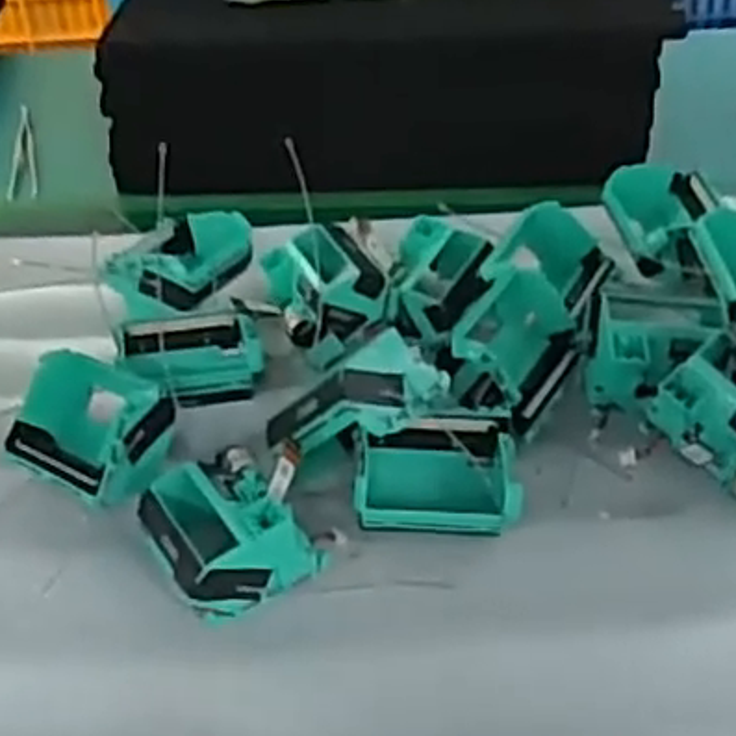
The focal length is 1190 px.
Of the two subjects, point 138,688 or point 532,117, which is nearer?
point 138,688

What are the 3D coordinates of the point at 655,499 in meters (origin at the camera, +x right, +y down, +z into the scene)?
(0.127, 0.058, 0.528)

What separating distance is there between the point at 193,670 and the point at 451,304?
0.749 feet

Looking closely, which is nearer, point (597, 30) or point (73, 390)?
point (73, 390)

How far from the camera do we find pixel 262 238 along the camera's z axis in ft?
2.24

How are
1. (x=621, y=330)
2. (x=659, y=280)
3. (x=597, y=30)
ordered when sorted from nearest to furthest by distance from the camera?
(x=621, y=330) < (x=659, y=280) < (x=597, y=30)

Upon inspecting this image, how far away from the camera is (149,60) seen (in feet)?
2.52

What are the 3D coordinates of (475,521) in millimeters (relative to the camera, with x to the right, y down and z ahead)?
(45, 64, 494)

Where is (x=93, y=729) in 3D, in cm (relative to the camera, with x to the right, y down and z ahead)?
(-10.6, 14.0, 45.3)

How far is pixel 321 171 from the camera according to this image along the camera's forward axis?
2.604ft

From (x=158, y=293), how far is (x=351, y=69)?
22.8cm

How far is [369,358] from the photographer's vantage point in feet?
1.68

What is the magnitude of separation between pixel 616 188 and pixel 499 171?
0.12 meters

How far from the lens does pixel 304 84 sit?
2.552ft

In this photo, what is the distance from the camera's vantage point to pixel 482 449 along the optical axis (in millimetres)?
528

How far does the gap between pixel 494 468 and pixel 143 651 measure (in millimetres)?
165

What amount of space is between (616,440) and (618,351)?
4.1 cm

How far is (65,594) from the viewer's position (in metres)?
0.51

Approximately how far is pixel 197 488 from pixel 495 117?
0.37 metres

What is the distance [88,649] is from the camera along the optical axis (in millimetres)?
483

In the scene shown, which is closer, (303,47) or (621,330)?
(621,330)

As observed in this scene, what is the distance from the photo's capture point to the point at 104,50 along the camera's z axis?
0.76 metres

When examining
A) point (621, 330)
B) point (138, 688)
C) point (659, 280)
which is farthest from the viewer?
point (659, 280)
